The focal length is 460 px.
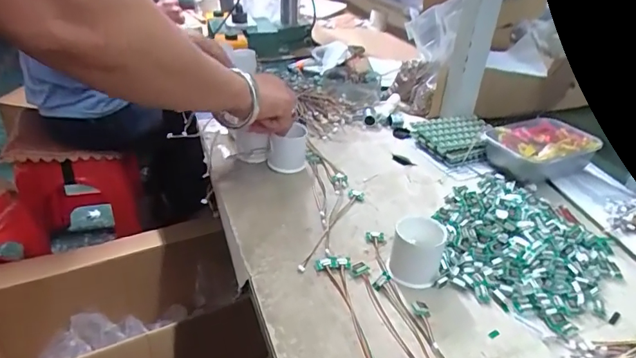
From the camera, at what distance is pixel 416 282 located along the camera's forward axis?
1.503 ft

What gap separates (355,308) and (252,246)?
0.132 metres

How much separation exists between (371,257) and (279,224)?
11.4 cm

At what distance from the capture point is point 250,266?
470 mm

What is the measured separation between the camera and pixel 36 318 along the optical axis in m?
1.030

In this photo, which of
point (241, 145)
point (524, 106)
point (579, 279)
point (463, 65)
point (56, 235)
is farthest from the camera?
point (56, 235)

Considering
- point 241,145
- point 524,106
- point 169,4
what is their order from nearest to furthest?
point 241,145 < point 524,106 < point 169,4

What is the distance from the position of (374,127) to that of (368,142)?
0.155 ft

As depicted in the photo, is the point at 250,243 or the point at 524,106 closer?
the point at 250,243

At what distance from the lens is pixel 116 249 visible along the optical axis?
3.491ft

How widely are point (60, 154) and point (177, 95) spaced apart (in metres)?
0.890

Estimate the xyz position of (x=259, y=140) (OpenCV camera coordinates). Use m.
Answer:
(-0.078, -0.051, 0.611)

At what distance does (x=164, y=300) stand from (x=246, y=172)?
644 millimetres

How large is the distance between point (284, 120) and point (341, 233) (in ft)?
0.511

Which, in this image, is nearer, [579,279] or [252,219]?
[579,279]

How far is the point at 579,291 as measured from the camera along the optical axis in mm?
454

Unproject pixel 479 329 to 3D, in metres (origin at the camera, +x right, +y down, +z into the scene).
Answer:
(0.147, 0.137, 0.416)

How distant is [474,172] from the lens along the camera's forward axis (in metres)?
0.642

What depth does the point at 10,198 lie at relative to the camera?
1047 millimetres

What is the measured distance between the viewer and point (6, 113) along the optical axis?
1719 millimetres

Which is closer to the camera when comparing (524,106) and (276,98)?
(276,98)

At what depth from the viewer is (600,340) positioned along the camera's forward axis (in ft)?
1.339

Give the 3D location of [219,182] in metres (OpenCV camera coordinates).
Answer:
(-0.132, 0.005, 0.618)
